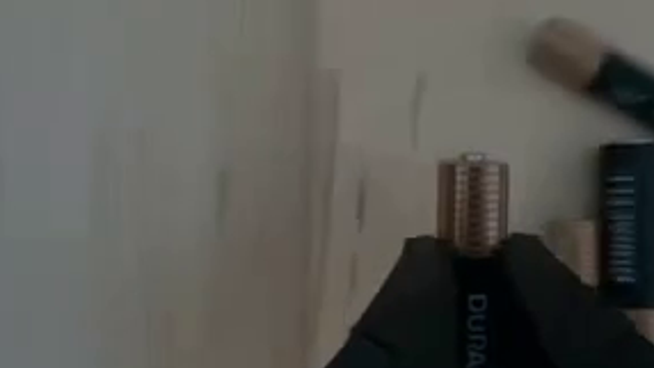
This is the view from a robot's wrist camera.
Operator: What's the z-distance of the spot at pixel <307, 252> from the camera?
Robot: Somewhere near 15.1 cm.
Operator: What is the distance between the camera and the spot at pixel <273, 156>?
Robot: Looks like 15.2 cm.
Operator: Depth to the spot at pixel <94, 353>, please.
Robot: Looks like 15.1 cm.
Operator: Measure the straight-line distance from the spot at pixel <517, 140> to the spot at pixel <94, 353>.
Robot: About 9.4 cm.
Operator: How far into the scene is the spot at pixel <517, 140>, counting from the camera?
Robot: I'd say 15.1 cm.
Operator: What's the depth to the spot at pixel <607, 206>?
Robot: It's 14.1 cm away.
Operator: Estimate how far from the lens the spot at pixel <40, 284> is.
Robot: 15.2 cm from the camera.
